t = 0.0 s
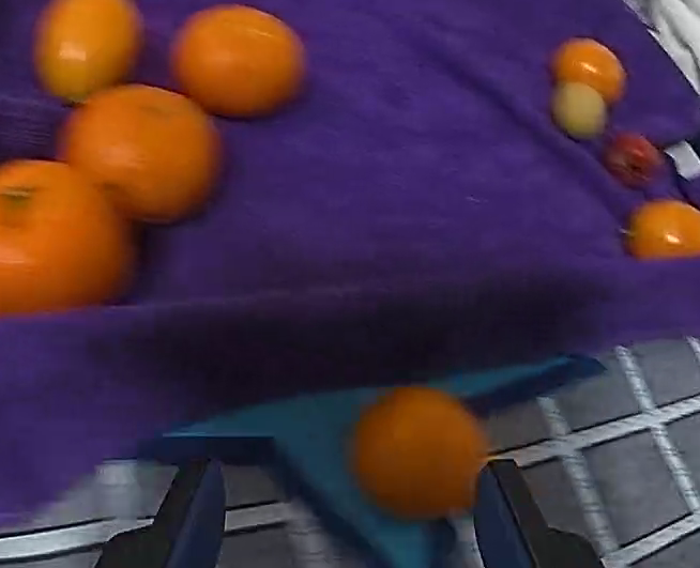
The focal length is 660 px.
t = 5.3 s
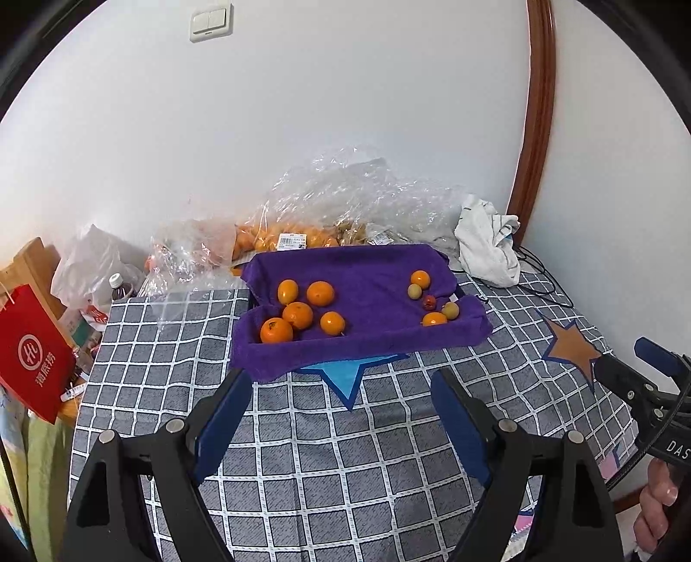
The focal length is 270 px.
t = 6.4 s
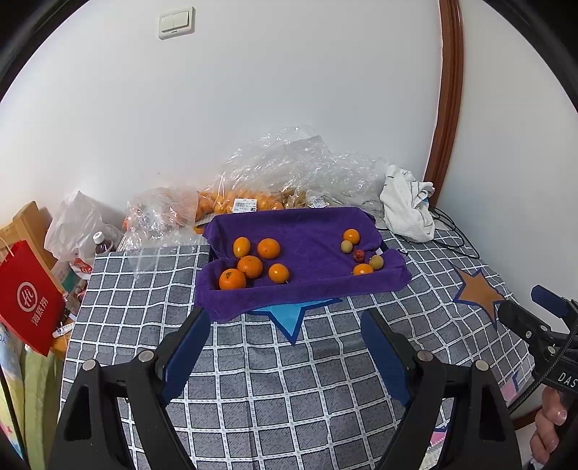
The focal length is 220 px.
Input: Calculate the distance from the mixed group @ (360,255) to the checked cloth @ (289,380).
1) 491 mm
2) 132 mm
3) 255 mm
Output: 3
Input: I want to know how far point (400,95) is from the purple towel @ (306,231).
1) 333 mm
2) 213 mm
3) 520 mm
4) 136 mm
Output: 3
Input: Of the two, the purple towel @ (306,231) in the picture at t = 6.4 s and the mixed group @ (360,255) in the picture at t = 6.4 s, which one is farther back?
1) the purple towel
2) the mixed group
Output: 1
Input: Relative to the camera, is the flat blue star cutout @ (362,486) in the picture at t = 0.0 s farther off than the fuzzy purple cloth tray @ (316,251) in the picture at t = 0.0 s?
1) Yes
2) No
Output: 2
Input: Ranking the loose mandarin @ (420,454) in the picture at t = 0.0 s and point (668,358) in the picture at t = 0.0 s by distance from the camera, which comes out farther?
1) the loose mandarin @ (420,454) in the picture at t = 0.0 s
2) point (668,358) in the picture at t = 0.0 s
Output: 2
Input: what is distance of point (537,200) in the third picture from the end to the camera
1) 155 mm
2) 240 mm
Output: 2
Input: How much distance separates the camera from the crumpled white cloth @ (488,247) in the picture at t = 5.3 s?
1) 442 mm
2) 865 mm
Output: 1
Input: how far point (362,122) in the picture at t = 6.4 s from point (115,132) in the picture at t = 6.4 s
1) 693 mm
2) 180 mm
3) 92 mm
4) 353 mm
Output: 1
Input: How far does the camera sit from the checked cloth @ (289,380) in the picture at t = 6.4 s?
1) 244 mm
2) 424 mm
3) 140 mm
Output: 1
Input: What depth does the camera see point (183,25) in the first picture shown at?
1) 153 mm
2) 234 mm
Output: 2
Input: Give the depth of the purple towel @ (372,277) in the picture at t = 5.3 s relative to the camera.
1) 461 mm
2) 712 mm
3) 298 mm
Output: 1
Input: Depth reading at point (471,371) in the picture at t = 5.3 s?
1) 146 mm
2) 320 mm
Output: 2
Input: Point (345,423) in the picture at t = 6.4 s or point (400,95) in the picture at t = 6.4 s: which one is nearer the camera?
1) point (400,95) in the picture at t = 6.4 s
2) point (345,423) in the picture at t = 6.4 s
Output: 2
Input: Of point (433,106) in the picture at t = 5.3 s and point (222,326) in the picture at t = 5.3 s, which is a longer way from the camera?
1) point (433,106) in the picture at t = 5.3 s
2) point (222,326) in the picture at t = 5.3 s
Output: 1
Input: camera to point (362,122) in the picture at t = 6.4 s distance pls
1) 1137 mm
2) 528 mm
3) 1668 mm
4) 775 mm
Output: 2
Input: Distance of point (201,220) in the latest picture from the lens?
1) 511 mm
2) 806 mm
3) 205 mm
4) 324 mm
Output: 1
